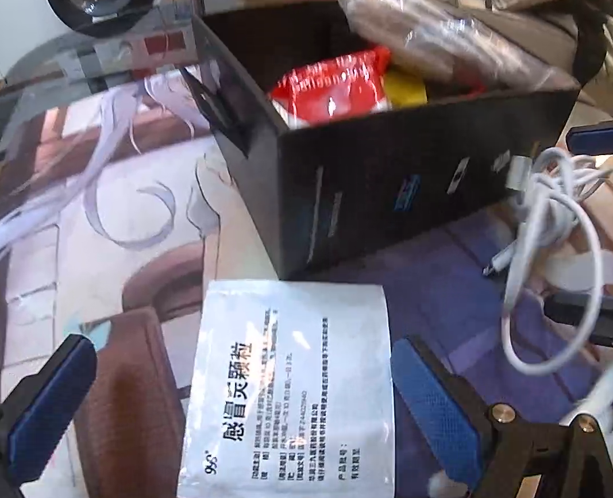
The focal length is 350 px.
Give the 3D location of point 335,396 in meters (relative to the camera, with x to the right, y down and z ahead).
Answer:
(0.012, 0.052, 0.117)

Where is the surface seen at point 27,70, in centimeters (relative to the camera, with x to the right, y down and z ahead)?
(-37.3, -24.8, 32.4)

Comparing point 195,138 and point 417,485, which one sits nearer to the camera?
point 417,485

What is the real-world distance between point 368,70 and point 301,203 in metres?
0.08

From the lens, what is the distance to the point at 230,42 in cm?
16.6

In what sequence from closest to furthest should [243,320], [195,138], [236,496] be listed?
1. [236,496]
2. [243,320]
3. [195,138]

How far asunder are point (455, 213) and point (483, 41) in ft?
0.28

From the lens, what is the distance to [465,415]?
0.07 meters

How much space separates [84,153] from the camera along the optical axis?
187 millimetres

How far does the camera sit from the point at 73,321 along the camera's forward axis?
0.12 metres

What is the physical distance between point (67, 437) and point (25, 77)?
471 millimetres

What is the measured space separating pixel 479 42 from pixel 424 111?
75mm

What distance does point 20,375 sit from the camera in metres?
0.10

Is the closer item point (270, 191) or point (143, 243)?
point (270, 191)

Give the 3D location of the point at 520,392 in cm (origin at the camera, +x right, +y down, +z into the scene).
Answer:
(9.2, 5.9, 11.9)

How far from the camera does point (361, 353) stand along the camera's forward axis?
0.13m

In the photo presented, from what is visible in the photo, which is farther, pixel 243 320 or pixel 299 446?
pixel 243 320

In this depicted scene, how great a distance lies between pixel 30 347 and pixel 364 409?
13.9 centimetres

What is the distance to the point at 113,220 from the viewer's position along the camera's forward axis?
0.515 feet

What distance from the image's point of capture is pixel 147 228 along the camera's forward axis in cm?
15.5

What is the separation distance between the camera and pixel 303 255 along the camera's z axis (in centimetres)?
13.1

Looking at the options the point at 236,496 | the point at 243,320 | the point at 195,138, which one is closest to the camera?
the point at 236,496

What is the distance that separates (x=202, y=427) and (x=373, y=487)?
0.206 ft
